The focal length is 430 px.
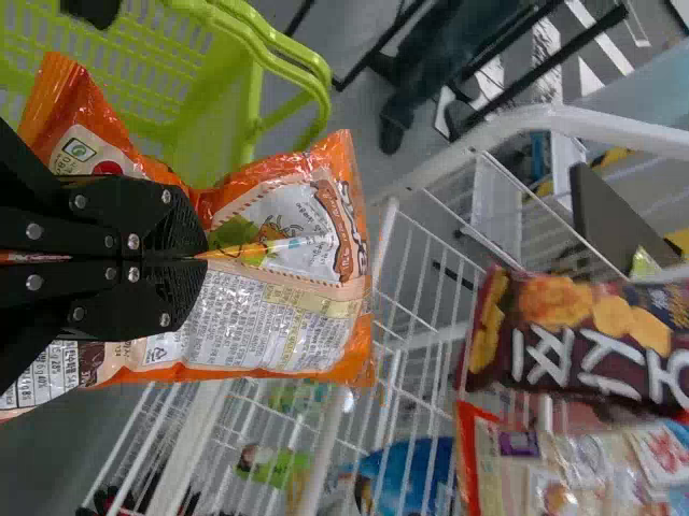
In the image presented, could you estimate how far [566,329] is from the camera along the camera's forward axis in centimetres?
36.4

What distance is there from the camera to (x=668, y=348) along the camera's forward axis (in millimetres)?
339

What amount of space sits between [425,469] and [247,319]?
0.335 metres

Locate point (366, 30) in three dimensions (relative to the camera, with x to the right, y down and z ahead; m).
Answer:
(0.077, -1.009, 1.884)

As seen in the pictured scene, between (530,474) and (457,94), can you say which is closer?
(530,474)

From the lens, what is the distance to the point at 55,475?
2.719 ft

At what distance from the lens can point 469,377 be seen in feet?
1.299

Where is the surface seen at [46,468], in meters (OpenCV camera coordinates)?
(-0.592, 0.418, 0.824)

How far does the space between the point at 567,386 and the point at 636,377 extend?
5.1cm

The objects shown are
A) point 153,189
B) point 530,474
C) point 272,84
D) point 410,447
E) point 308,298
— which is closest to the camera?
point 153,189

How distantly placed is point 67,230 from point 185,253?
0.053 meters

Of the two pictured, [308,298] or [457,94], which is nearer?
[308,298]

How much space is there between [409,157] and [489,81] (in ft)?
3.028

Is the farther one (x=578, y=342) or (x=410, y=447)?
(x=410, y=447)

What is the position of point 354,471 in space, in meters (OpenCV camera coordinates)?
(0.006, 0.243, 0.472)

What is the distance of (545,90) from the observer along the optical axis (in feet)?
7.669

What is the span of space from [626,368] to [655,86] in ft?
6.341

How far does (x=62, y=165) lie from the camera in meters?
0.141

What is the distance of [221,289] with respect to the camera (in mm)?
176

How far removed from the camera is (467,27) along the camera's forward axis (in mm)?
1472

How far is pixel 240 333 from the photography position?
0.184 metres

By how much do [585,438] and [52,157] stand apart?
0.352 metres

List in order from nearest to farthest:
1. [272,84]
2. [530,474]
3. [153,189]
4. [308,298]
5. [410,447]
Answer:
[153,189], [308,298], [530,474], [410,447], [272,84]
